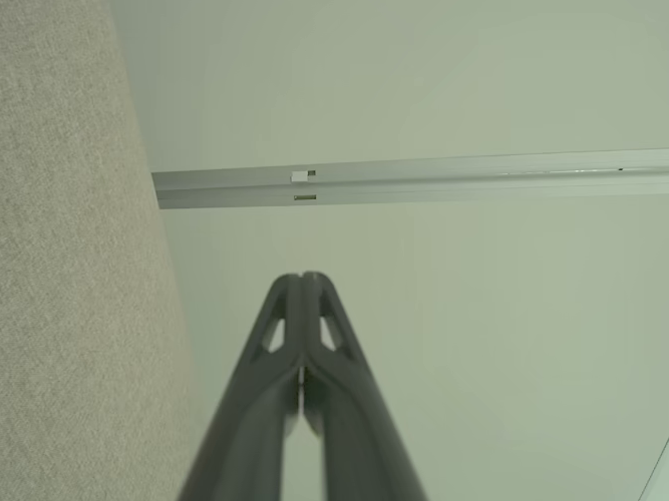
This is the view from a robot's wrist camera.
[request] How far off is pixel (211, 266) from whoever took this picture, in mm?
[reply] roughly 833 millimeters
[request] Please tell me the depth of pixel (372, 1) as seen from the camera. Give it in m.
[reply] roughly 0.627 meters
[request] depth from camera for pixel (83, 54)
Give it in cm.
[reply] roughly 28.8 centimeters
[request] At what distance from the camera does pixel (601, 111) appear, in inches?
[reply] roughly 27.3 inches
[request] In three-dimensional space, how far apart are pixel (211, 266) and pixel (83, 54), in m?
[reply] roughly 0.567 meters
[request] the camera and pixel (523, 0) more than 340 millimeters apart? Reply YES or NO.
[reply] YES
